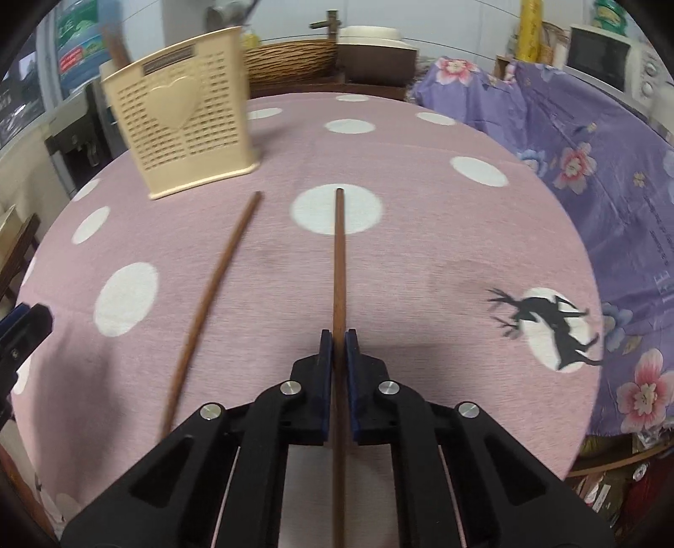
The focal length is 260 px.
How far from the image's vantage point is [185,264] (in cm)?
16.6

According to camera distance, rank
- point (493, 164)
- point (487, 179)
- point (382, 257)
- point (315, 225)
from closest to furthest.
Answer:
1. point (382, 257)
2. point (315, 225)
3. point (487, 179)
4. point (493, 164)

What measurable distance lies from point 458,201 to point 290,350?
0.617ft

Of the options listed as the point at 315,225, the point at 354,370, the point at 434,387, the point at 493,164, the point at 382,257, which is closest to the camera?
the point at 354,370

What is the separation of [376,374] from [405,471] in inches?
1.74

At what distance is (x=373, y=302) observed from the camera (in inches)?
5.76

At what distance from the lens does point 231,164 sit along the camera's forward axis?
0.234 metres

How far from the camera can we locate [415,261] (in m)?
0.166

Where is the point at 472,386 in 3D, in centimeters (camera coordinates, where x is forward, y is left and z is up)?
(11.1, -6.9, -5.9)

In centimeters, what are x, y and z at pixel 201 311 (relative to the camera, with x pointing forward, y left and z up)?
(14.1, 8.2, -2.4)

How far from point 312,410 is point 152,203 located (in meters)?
0.276

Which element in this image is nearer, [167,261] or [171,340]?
[171,340]

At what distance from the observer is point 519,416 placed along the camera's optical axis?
0.096 meters

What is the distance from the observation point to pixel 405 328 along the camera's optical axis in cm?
13.5

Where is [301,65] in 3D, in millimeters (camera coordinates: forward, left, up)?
(597, 110, 625)

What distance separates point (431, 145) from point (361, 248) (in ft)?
0.714

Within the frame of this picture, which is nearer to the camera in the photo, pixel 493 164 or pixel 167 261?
pixel 167 261

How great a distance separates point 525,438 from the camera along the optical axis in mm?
87

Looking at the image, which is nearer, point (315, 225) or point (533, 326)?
point (533, 326)

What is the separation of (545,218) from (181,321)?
1.085 feet

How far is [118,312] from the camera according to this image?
138 millimetres

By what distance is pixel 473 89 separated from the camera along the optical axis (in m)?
0.512

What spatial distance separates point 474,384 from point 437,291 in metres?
0.061
